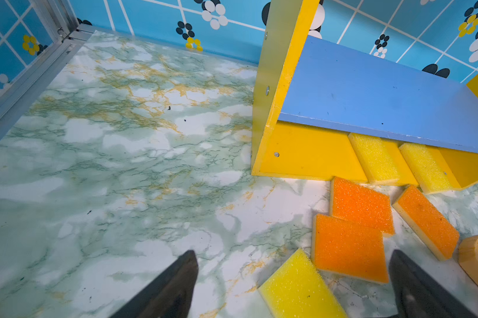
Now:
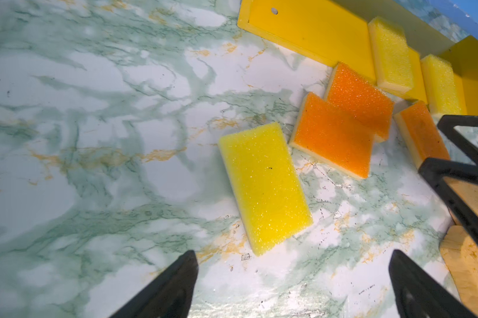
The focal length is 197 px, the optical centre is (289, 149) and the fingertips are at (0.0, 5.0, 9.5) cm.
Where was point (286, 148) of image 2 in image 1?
[315, 272]
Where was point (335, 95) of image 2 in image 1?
[338, 208]
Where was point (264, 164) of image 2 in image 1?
[302, 294]
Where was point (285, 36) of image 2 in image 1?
[288, 171]
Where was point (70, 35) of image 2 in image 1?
[134, 230]
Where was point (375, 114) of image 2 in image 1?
[376, 213]
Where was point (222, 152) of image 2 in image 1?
[264, 297]
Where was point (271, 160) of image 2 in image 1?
[307, 288]
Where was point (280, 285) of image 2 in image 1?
out of view
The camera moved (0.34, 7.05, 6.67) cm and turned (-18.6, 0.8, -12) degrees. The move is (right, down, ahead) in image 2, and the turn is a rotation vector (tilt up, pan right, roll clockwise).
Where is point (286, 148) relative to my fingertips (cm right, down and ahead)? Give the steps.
Same point in image 1: (315, 272)
Lens distortion: small, but non-square pixels can throw off triangulation
Depth ≈ 22.9 cm
Right of the camera = (x - centre x) · depth / focal length = (286 - 289) · 22.9 / 197 = -0.3 cm
Down from the camera = (y - centre y) · depth / focal length = (148 - 149) · 22.9 / 197 = -0.1 cm
From the fingertips = (right, down, depth) - fingertips = (-0.3, -0.1, 22.9) - (0.0, 5.0, 9.5) = (-0.3, -5.1, 13.4) cm
If I closed now, would that point be between the fingertips? no
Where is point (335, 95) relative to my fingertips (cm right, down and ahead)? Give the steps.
Same point in image 1: (338, 208)
Lens distortion: small, but non-square pixels can throw off triangulation
Depth ≈ 28.0 cm
Right of the camera ≈ 6.6 cm
Down from the camera ≈ -7.2 cm
From the fingertips = (right, down, depth) - fingertips = (6.6, -7.2, 28.0) - (0.0, 5.0, 9.5) = (6.6, -12.2, 18.5) cm
If I closed now, would that point be between the fingertips? no
